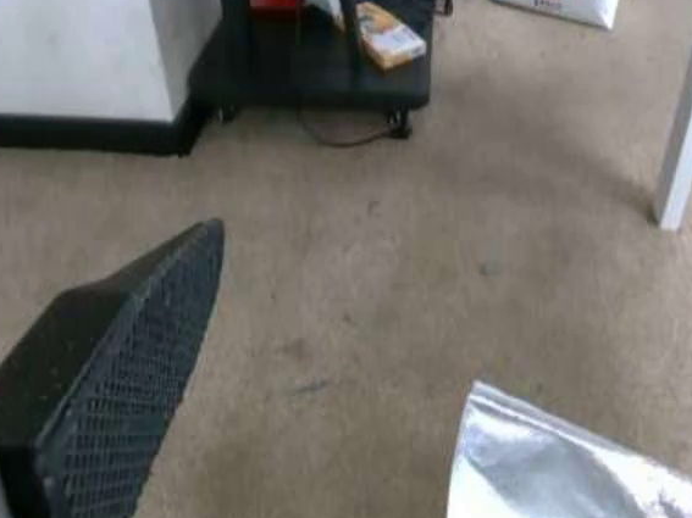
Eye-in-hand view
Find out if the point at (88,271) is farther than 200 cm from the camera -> Nope.
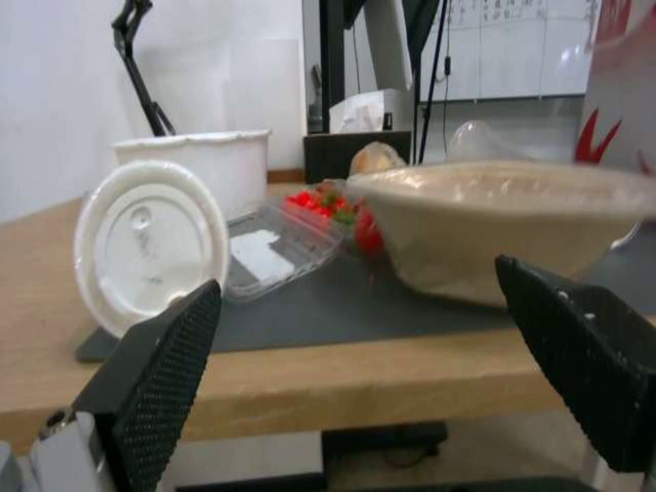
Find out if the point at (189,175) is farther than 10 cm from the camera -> Yep.
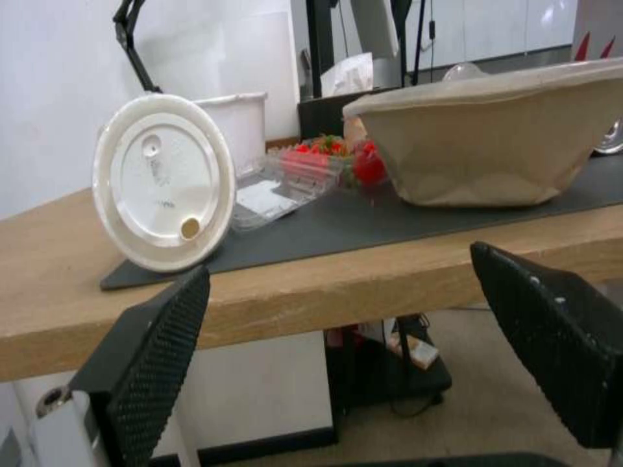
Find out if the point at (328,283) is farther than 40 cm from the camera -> Nope.
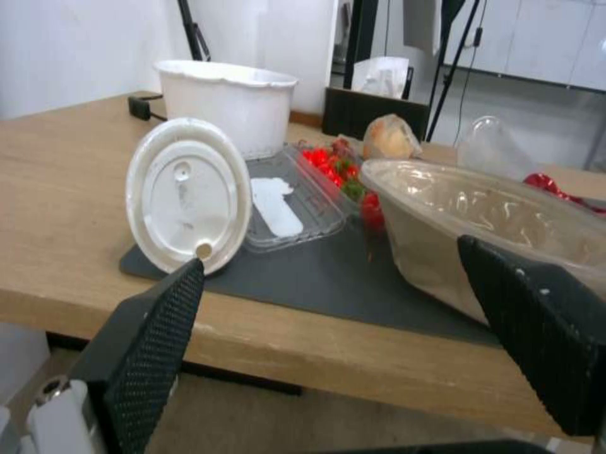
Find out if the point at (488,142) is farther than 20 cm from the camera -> Yep.
